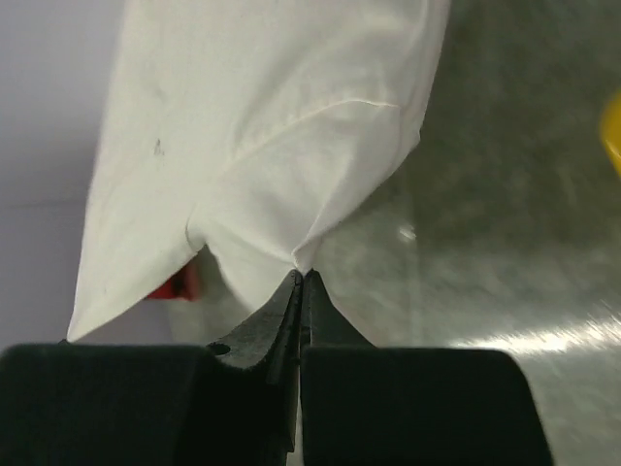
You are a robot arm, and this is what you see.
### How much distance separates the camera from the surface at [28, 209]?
82.1 cm.

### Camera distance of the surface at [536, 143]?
24.4 cm.

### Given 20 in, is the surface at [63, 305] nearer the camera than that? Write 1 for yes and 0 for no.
0

